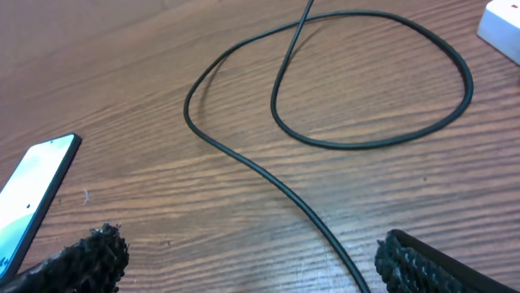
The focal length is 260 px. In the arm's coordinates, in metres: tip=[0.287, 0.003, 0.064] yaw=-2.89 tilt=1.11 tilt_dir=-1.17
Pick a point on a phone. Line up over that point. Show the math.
Phone: pixel (29, 190)
Where the gripper would land: (294, 282)
Error right in the picture ≈ -0.269 m
Error up in the picture ≈ 0.095 m
Picture right, in the arm's axes = (cos(yaw), sin(yaw)) = (cos(-2.89), sin(-2.89)) = (-0.969, -0.249)
Picture up, in the arm's axes = (-sin(yaw), cos(yaw)) = (0.249, -0.969)
Move = error right × picture right + error up × picture up = -0.269 × (-0.969, -0.249) + 0.095 × (0.249, -0.969) = (0.284, -0.025) m
Goal = tip + move = (0.287, 0.003) + (0.284, -0.025) = (0.571, -0.022) m
Distance to move = √(0.284² + (-0.025)²) = 0.285 m
Lined up to begin with (within 0.02 m)? 0.285 ≥ 0.02, so no
